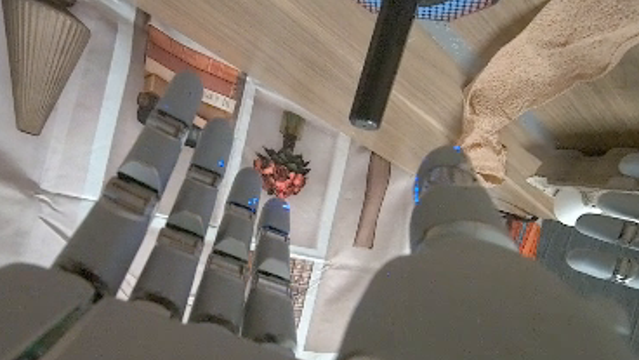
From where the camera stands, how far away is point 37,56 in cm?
36.2

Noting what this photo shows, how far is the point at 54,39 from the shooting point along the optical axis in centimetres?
36.8

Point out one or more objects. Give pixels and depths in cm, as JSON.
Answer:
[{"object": "wrap", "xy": [589, 32], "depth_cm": 27.5}]

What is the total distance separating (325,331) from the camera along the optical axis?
0.64 metres

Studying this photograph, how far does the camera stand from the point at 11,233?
1.146 ft

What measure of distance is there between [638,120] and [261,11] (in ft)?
1.06

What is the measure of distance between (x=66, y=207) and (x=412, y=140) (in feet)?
1.48

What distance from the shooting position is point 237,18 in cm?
38.9

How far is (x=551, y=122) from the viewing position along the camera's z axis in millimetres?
420

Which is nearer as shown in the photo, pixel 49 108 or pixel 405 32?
pixel 405 32

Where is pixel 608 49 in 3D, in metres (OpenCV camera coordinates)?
(0.175, -0.071, 0.292)

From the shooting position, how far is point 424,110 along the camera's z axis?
47.1cm

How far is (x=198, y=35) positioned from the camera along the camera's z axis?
44.9cm

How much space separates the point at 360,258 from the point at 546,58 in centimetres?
43.1

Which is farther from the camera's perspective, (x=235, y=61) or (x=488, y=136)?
(x=235, y=61)

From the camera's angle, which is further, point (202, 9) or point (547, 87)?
point (202, 9)

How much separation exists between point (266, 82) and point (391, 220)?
0.34 meters

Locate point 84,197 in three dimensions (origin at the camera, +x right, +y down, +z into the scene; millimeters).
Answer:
(-270, 17, 403)
